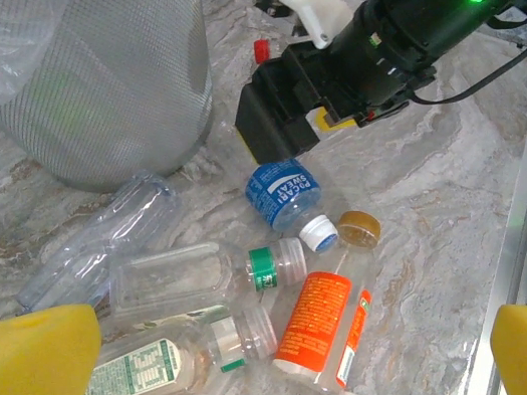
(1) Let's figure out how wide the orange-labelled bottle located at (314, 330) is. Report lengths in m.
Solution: Approximately 0.056 metres
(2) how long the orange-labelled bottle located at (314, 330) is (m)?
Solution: Approximately 0.154 metres
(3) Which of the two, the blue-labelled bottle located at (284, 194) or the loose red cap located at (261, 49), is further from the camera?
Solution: The loose red cap
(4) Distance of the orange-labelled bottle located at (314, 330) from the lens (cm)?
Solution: Approximately 29.4 centimetres
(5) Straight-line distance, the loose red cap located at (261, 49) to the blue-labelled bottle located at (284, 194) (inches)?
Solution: Approximately 8.6 inches
